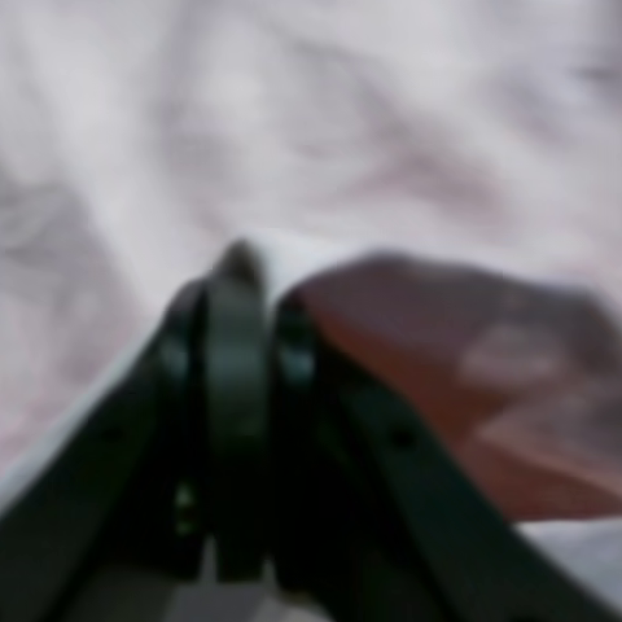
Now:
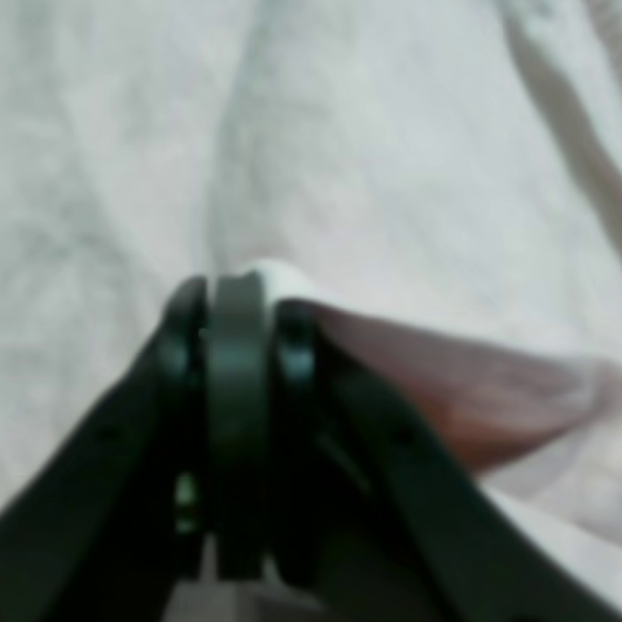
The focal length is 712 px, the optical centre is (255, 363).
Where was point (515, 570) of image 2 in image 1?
on the gripper
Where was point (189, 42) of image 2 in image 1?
out of view
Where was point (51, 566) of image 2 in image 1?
on the gripper
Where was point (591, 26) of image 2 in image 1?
out of view
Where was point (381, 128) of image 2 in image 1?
out of view
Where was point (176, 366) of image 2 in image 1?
on the gripper
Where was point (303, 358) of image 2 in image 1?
on the gripper
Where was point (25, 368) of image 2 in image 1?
out of view
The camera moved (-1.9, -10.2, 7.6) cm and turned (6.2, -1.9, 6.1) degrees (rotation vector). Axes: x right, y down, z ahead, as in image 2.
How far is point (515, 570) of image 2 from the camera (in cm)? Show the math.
In image 1: it moves with the camera, so can't triangulate
Depth ≈ 6.3 cm
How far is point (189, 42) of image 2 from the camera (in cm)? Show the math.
In image 1: out of view, so can't triangulate
Depth ≈ 16.4 cm
